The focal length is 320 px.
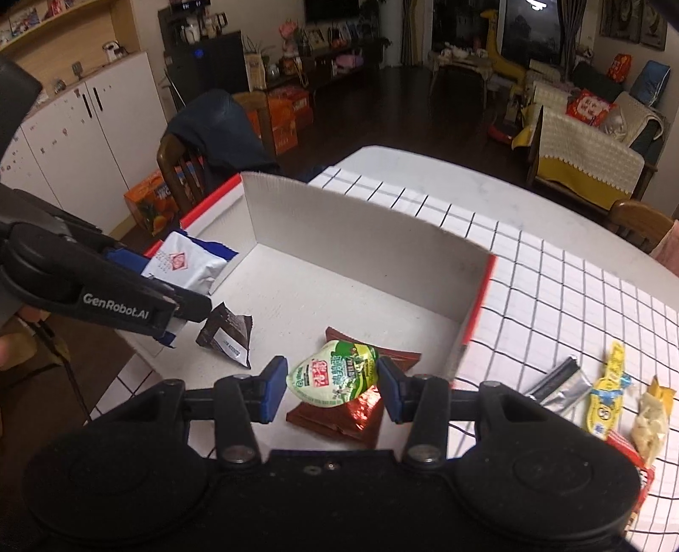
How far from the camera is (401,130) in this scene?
211.3 centimetres

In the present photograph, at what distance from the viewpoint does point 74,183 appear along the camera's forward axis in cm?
116.0

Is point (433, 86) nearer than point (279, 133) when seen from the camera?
No

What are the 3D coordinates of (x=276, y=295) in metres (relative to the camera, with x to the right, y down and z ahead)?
(-0.064, 0.006, 0.352)

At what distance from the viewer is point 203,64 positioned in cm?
145.6

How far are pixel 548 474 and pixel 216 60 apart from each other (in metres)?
2.252

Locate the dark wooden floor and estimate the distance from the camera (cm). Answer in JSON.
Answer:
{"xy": [382, 105], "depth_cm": 247.4}

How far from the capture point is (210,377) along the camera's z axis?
0.957 feet

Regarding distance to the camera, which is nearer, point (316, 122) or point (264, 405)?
point (264, 405)

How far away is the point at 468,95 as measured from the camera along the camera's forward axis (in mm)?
2742

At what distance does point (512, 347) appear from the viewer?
11.65 inches

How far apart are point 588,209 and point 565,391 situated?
73.83 inches

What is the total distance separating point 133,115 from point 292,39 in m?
1.856

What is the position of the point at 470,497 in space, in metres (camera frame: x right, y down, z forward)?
(0.023, 0.035, 0.042)

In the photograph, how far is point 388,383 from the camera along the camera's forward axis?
4.44 inches

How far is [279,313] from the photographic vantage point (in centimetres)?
33.7

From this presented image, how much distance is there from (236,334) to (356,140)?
206.9cm
